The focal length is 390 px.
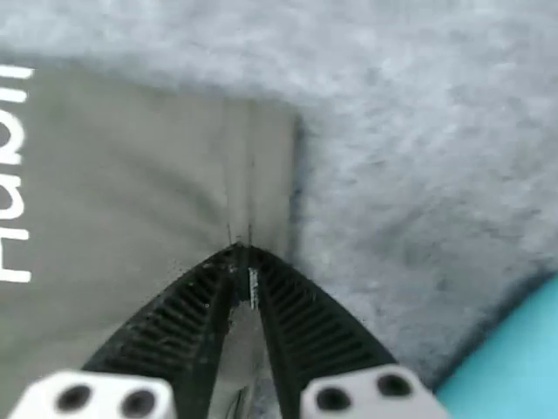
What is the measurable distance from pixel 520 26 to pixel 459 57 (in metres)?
0.017

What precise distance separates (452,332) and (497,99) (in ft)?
0.272

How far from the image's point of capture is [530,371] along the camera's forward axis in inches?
4.47

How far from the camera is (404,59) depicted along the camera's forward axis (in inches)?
4.28

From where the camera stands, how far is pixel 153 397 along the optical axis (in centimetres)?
7.3

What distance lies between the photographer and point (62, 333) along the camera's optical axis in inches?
5.48

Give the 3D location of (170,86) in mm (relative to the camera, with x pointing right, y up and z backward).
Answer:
(-29, 33, -112)

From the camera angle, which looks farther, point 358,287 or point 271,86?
point 358,287

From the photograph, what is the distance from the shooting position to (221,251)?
0.411ft

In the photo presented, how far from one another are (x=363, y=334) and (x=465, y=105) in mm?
71

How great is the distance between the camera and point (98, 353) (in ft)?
0.279

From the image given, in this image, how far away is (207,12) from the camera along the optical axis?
0.105 metres

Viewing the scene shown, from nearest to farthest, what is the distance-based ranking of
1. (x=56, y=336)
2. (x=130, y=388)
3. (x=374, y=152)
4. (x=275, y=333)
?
1. (x=130, y=388)
2. (x=275, y=333)
3. (x=374, y=152)
4. (x=56, y=336)

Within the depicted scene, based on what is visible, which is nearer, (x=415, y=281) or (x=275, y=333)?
(x=275, y=333)

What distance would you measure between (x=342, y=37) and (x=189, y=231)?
73mm

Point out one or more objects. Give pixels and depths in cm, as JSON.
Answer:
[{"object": "olive shirt", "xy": [132, 175], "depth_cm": 11.9}]

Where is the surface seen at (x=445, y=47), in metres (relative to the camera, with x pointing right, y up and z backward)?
(0.046, 0.042, -0.107)

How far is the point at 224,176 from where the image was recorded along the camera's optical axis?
0.391 ft
